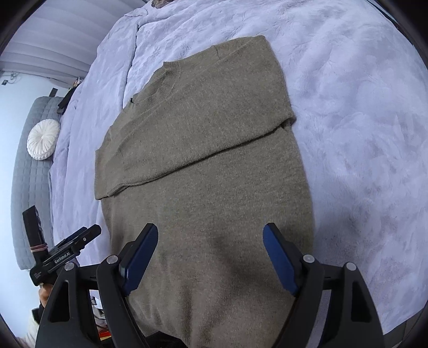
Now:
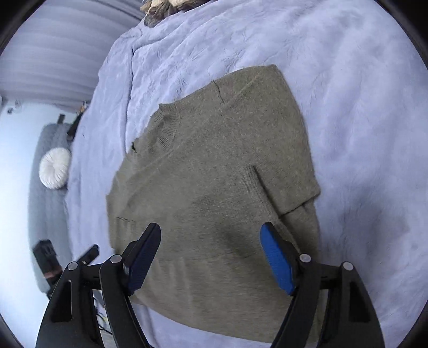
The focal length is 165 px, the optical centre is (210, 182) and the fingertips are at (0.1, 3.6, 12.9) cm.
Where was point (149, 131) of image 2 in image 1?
[150, 83]
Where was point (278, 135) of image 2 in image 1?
[261, 78]
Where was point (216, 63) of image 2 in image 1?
[217, 34]
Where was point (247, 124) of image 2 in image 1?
[237, 72]
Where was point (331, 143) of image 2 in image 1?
[304, 86]
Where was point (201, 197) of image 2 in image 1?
[193, 127]
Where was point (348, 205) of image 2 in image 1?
[322, 127]
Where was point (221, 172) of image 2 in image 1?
[214, 105]
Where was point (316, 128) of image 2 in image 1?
[293, 78]
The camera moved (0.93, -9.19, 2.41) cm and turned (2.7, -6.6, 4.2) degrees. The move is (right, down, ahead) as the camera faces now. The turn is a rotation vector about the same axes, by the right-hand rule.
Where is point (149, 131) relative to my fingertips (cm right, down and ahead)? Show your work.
In image 1: (150, 83)
Lens distortion: too large to triangulate
Depth ≈ 31.0 cm
Right of the camera ≈ -12.6 cm
Down from the camera ≈ -10.5 cm
From the fingertips = (right, down, depth) − fingertips = (-12.6, -10.5, 31.0) − (0.1, 3.6, 12.9) = (-12.7, -14.1, 18.1) cm
Between the fingers? no
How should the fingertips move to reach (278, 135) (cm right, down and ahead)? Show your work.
In image 1: (261, 78)
Lens distortion: too large to triangulate
Depth ≈ 16.6 cm
Right of the camera ≈ 7.4 cm
Down from the camera ≈ -5.2 cm
From the fingertips = (right, down, depth) − fingertips = (7.4, -5.2, 16.6) − (0.1, 3.6, 12.9) = (7.3, -8.8, 3.7) cm
Between the fingers? no
